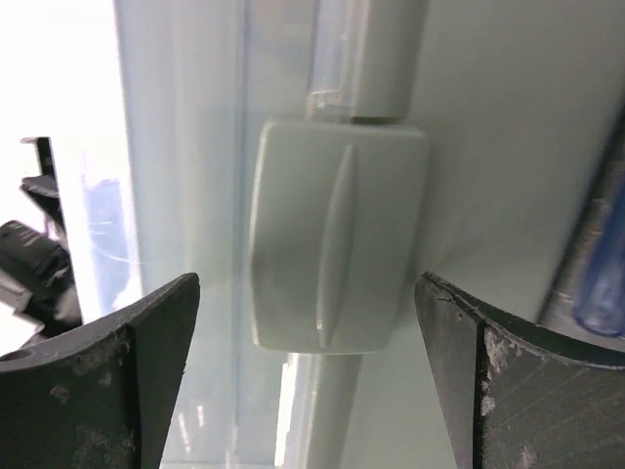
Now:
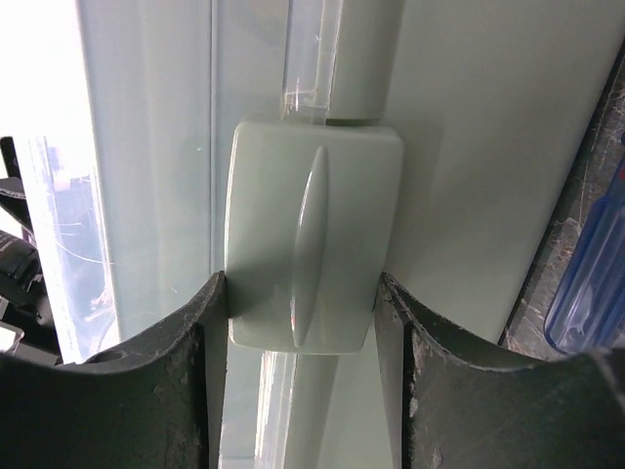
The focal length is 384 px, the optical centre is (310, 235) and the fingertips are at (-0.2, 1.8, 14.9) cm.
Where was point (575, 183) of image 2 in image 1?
[612, 163]
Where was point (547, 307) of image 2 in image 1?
[575, 290]
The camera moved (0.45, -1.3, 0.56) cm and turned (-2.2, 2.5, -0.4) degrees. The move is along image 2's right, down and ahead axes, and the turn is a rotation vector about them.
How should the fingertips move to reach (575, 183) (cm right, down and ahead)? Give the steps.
Match in image 1: (612, 163)
Lens distortion: small
With the camera's turn undone = (612, 163) rotated by (2.2, -2.5, 0.4) degrees = (588, 152)
Shift in y = 152 - 183 = -31 px
Pixels from centre = 152 - 235 = -83 px
Depth = (focal length × move down - pixels from centre × move ahead) / shift = (384 × (-1.3) - (-83) × 0.56) / (-31) = (-499.2 - (-46.48)) / (-31) = -452.72 / (-31) = 14.6 cm
Right of the camera = (x - centre x) × depth / focal length = (575 - 310) × 14.6 / 384 = 10.1 cm
Down from the camera = (y - centre y) × depth / focal length = (183 - 235) × 14.6 / 384 = -2.0 cm
Offset = (right, down, depth) - fingertips = (10.1, -2.0, 14.6) - (-0.2, 1.8, 14.9) = (10.3, -3.8, -0.3) cm
Would closing now pinch that exact spot? no
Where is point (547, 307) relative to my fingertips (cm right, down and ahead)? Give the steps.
Match in image 1: (575, 290)
Lens distortion: small
With the camera's turn undone = (575, 290) rotated by (2.2, -2.5, 0.4) degrees = (549, 275)
Shift in y = 275 - 307 = -32 px
Pixels from centre = 275 - 235 = 40 px
Depth = (focal length × move down - pixels from centre × move ahead) / shift = (384 × (-1.3) - 40 × 0.56) / (-32) = (-499.2 - 22.4) / (-32) = -521.6 / (-32) = 16.3 cm
Right of the camera = (x - centre x) × depth / focal length = (547 - 310) × 16.3 / 384 = 10.1 cm
Down from the camera = (y - centre y) × depth / focal length = (307 - 235) × 16.3 / 384 = 3.1 cm
Offset = (right, down, depth) - fingertips = (10.1, 3.1, 16.3) - (-0.2, 1.8, 14.9) = (10.3, 1.3, 1.4) cm
Would closing now pinch that exact spot? no
